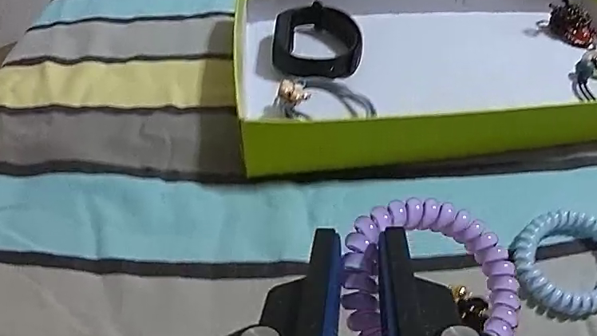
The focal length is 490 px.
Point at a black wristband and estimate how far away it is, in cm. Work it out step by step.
Location: (317, 14)
Opposite edges: (273, 38), (361, 41)
Size in pixels = sqrt((361 - 273)^2 + (41 - 38)^2) = 88 px
True size: about 5.4 cm
Depth = focal length * true size / size in pixels = 490 * 5.4 / 88 = 30.1 cm
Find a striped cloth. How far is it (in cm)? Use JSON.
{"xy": [91, 223], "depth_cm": 19.4}
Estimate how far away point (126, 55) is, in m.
0.292
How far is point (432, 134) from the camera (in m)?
0.224
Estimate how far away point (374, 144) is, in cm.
22.2
